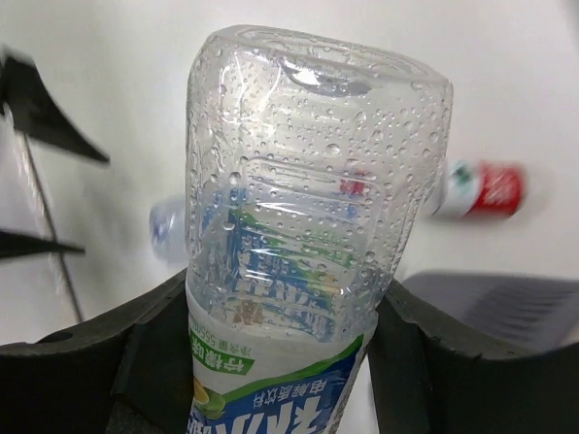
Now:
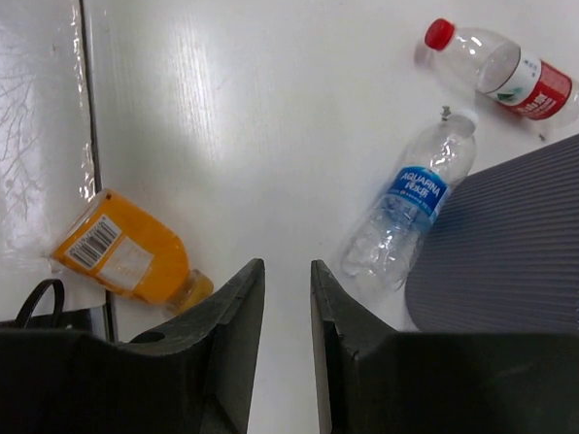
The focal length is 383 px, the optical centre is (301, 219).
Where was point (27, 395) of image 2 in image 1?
on the gripper
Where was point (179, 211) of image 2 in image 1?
hidden
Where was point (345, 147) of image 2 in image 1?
hidden
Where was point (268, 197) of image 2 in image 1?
hidden
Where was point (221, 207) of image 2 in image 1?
hidden
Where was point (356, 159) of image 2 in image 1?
hidden
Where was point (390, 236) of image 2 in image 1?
hidden
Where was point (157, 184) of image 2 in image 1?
hidden
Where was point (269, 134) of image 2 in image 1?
hidden
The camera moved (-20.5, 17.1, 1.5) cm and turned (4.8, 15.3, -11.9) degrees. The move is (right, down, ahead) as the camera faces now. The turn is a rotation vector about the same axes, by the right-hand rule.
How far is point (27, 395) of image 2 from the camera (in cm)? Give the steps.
In image 1: it moves with the camera, so can't triangulate
Depth by eye ≈ 3.0 cm
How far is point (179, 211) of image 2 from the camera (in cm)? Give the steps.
In image 1: hidden, so can't triangulate
Depth by eye ≈ 34.6 cm
